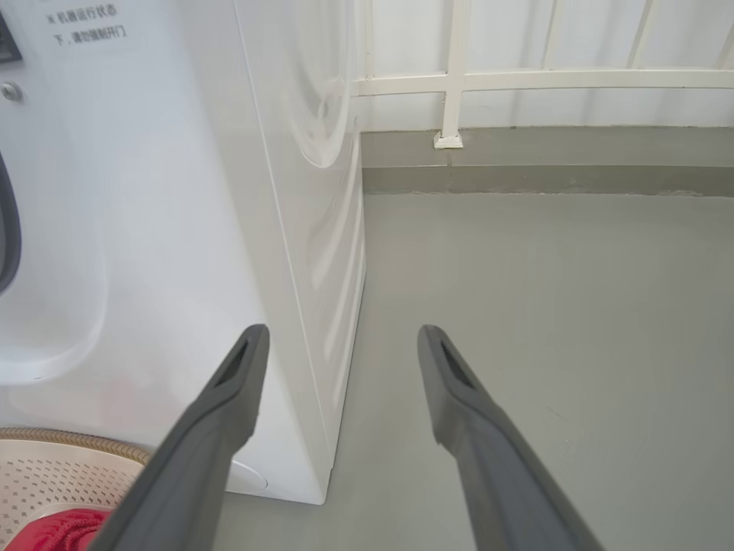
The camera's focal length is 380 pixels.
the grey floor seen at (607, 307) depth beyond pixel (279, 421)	409mm.
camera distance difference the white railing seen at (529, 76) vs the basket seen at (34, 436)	657mm.
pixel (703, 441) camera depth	492mm.
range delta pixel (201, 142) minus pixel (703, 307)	-536mm.
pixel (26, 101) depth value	161mm.
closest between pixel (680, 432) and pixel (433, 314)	Pixel (680, 432).
